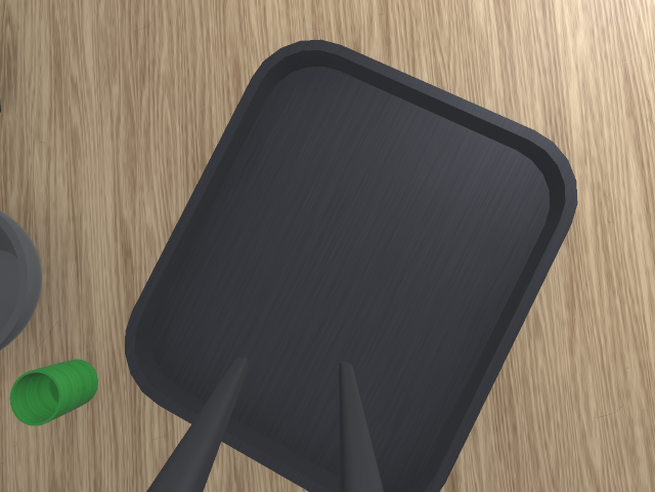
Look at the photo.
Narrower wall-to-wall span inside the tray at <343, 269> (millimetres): 195 millimetres
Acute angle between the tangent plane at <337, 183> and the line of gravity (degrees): 90°
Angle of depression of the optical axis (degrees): 84°
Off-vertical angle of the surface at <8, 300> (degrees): 89°
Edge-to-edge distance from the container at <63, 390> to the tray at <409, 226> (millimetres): 38 millimetres
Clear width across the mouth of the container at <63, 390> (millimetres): 30 millimetres
